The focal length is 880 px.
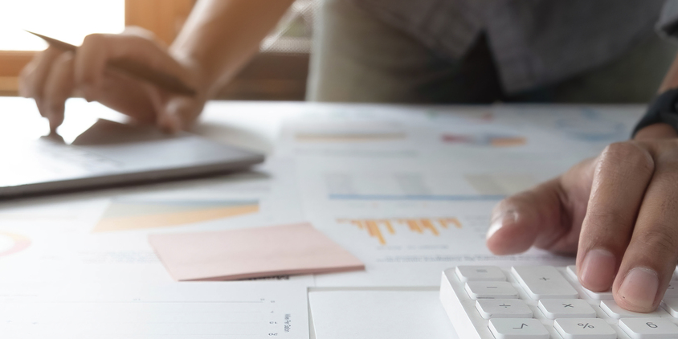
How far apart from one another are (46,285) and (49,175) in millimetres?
211

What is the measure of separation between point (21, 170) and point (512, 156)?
1.31 feet

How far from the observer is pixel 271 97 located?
280 cm

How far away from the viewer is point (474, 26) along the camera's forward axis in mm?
1102

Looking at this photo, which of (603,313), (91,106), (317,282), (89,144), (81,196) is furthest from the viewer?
(91,106)

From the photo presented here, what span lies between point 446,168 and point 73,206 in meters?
0.29

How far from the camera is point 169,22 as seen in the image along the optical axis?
3.00 metres

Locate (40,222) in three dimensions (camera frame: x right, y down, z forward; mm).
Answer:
(-180, 32, 524)

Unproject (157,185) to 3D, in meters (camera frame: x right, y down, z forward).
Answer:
(-0.13, 0.01, 0.63)

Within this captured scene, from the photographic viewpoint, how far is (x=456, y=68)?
118 centimetres

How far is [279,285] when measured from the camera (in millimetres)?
418

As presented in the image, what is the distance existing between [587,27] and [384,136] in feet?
1.24

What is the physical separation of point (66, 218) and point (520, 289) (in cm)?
30

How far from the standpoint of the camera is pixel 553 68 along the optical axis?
3.57 feet

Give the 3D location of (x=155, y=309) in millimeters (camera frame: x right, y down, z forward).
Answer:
(-80, 61, 379)

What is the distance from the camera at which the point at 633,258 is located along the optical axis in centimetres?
36

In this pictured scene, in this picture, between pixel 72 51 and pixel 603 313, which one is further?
pixel 72 51

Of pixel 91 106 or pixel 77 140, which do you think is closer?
pixel 77 140

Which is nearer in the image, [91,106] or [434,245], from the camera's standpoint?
[434,245]

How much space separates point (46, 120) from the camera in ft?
2.58

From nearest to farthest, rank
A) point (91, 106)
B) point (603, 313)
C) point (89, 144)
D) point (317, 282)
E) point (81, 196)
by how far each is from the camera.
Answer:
point (603, 313) → point (317, 282) → point (81, 196) → point (89, 144) → point (91, 106)

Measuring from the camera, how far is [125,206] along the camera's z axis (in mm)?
570

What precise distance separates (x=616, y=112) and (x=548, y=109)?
8cm
